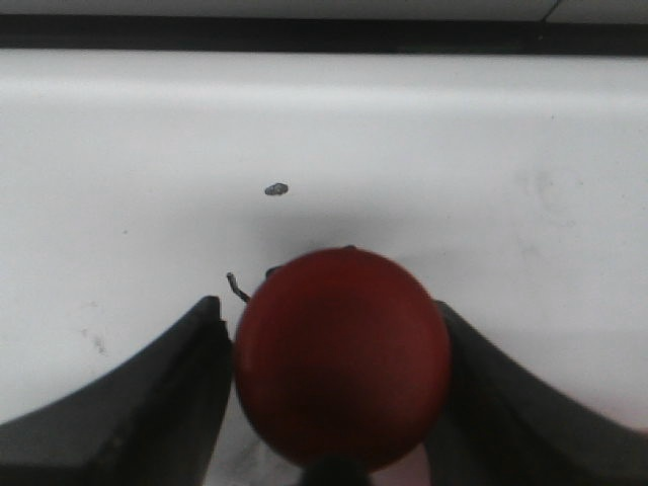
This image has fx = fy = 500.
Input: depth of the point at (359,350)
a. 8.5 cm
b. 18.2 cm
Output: a
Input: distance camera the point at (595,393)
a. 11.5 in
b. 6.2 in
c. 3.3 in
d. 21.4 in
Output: b
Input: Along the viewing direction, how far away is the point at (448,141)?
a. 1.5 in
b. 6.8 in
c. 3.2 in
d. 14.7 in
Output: b
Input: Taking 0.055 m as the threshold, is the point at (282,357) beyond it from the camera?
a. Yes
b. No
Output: a
